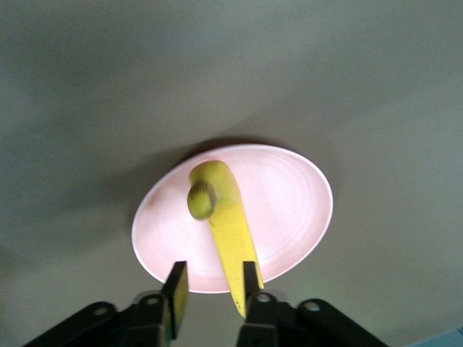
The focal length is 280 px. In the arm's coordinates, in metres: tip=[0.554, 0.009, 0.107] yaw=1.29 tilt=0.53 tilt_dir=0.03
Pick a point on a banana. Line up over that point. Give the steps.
Banana: at (225, 225)
Where the gripper would land: (205, 222)
Error right in the image ≈ 0.016 m
Error up in the image ≈ -0.024 m
Image right, in the arm's axes = (cos(yaw), sin(yaw)) = (cos(1.29), sin(1.29)) = (0.277, 0.961)
Image up, in the arm's axes = (-sin(yaw), cos(yaw)) = (-0.961, 0.277)
Move = error right × image right + error up × image up = 0.016 × (0.277, 0.961) + (-0.024) × (-0.961, 0.277) = (0.027, 0.009) m
Target = tip + move = (0.554, 0.009) + (0.027, 0.009) = (0.581, 0.018) m
Length of the move = √(0.027² + 0.009²) = 0.028 m
Lined up to begin with (within 0.02 m)? 0.028 ≥ 0.02, so no
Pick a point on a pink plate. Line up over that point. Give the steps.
Pink plate: at (289, 203)
Where the gripper would land: (205, 222)
Error right in the image ≈ 0.089 m
Error up in the image ≈ -0.046 m (measured parallel to the ground, though from here the point appears above the landing spot)
Image right, in the arm's axes = (cos(yaw), sin(yaw)) = (cos(1.29), sin(1.29)) = (0.277, 0.961)
Image up, in the arm's axes = (-sin(yaw), cos(yaw)) = (-0.961, 0.277)
Move = error right × image right + error up × image up = 0.089 × (0.277, 0.961) + (-0.046) × (-0.961, 0.277) = (0.069, 0.073) m
Target = tip + move = (0.554, 0.009) + (0.069, 0.073) = (0.623, 0.082) m
Length of the move = √(0.069² + 0.073²) = 0.100 m
Lined up to begin with (within 0.02 m)? 0.100 ≥ 0.02, so no
